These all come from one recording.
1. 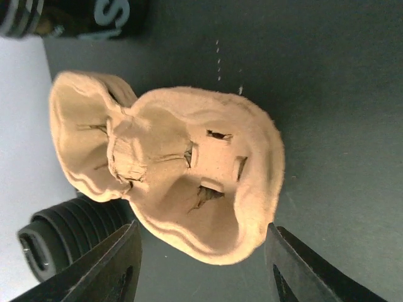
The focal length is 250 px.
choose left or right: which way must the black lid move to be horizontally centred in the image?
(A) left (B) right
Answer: (B) right
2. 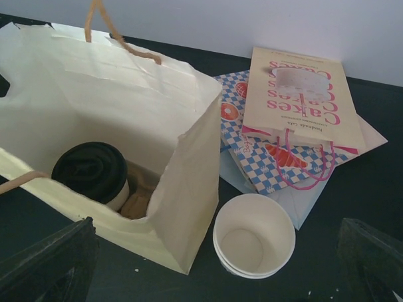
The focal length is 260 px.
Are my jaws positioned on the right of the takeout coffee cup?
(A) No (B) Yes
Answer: (A) No
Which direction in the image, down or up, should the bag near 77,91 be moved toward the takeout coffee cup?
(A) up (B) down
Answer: (B) down
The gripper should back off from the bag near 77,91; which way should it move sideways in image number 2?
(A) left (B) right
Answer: (B) right
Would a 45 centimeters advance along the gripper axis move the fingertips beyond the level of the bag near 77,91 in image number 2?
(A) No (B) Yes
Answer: (B) Yes
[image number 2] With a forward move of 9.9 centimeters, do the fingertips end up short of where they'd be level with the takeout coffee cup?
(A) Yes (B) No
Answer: (A) Yes
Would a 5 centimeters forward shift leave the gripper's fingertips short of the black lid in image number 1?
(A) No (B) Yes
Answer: (B) Yes
